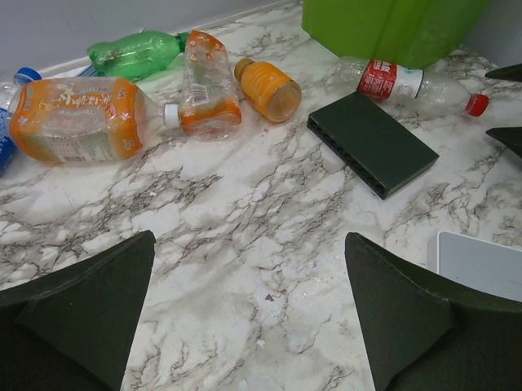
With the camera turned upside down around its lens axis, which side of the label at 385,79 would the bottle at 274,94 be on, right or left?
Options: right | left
right
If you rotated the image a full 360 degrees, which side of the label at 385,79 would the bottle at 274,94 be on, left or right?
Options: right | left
left
